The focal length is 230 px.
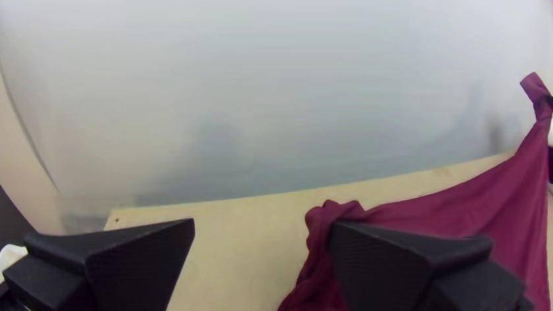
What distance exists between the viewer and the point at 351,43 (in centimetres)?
33.3

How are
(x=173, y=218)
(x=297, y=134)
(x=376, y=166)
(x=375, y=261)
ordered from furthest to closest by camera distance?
(x=376, y=166), (x=297, y=134), (x=173, y=218), (x=375, y=261)

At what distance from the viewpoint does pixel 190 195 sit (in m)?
0.48

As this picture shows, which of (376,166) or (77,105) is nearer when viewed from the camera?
(77,105)

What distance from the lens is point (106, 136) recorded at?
372 mm

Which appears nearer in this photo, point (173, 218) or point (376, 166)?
point (173, 218)

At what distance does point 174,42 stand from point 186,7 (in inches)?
2.41

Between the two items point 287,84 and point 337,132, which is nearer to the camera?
point 287,84

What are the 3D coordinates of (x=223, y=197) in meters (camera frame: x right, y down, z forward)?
(-0.118, 0.093, 0.492)

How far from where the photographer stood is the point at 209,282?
0.22m

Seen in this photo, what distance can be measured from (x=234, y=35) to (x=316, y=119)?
207 millimetres

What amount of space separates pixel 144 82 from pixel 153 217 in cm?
22.8

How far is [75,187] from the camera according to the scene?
1.452 ft

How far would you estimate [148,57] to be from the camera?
0.995ft

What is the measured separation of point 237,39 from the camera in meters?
0.31

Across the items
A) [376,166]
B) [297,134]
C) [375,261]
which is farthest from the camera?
[376,166]

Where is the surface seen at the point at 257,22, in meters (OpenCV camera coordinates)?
(-0.025, -0.202, 0.300)

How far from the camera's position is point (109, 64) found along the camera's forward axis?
0.29 metres

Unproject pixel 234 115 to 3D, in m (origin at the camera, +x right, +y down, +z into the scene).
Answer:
(-0.073, -0.070, 0.387)

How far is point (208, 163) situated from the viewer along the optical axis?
0.44 m

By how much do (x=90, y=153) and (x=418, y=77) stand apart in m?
0.72

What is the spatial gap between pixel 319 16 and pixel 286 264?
35.3 cm

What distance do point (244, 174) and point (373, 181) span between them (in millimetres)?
254
